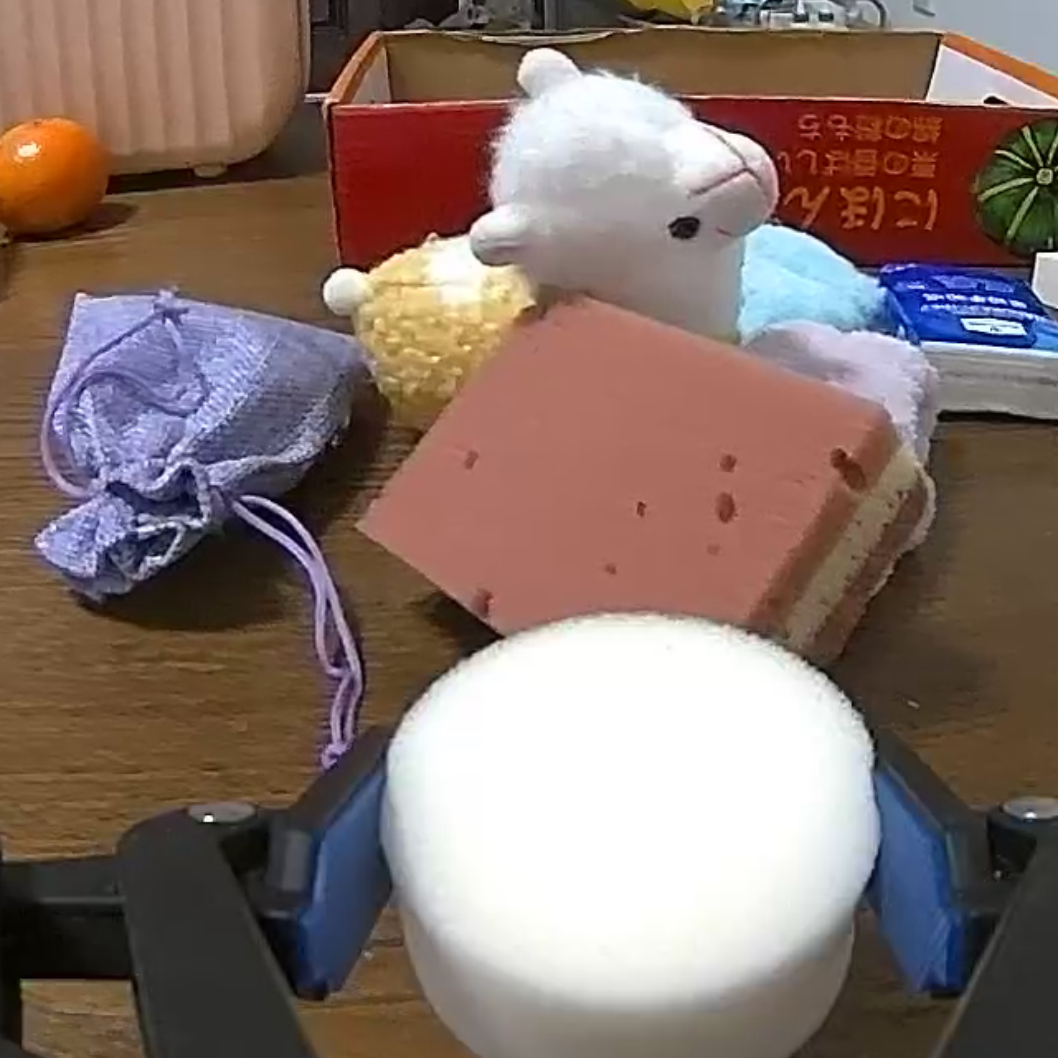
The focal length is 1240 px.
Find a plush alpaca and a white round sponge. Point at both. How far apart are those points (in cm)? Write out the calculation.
Plush alpaca: pixel (626, 202), depth ≈ 25.4 cm
White round sponge: pixel (626, 812), depth ≈ 12.2 cm
Offset across the image ≈ 8.9 cm
Depth offset = 25.4 - 12.2 = 13.2 cm
Straight-line distance = √(offset across the image² + depth offset²) = √(8.9² + 13.2²) = 15.9 cm
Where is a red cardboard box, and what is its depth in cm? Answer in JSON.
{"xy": [910, 142], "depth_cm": 46.7}
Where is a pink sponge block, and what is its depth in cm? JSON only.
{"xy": [618, 462], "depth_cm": 23.4}
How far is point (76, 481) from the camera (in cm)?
27.3
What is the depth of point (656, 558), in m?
0.217
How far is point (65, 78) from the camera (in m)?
0.572
